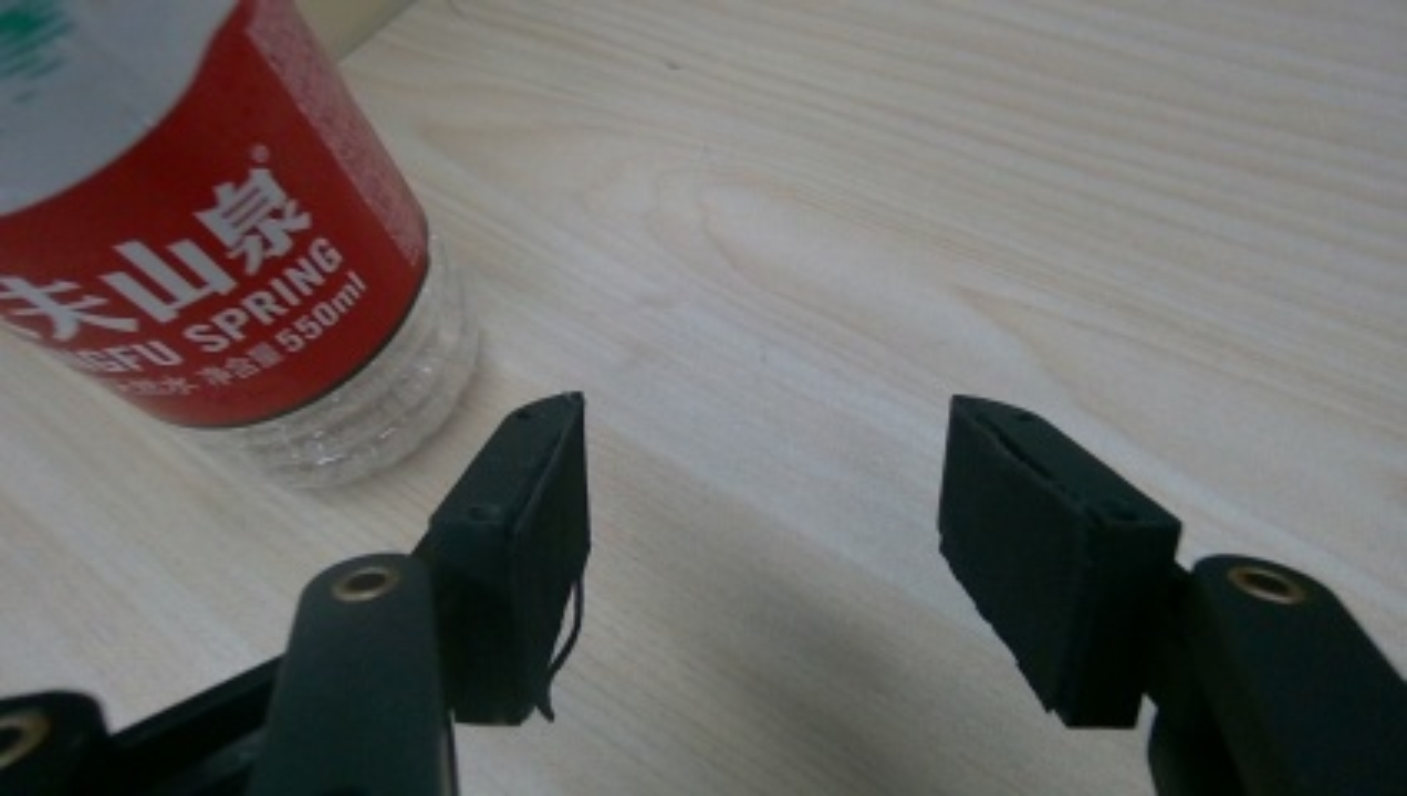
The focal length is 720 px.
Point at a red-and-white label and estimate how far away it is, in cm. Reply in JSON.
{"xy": [214, 273], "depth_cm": 9.5}
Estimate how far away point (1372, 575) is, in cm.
12.5
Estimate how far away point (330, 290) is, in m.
0.110
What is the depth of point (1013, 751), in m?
0.117
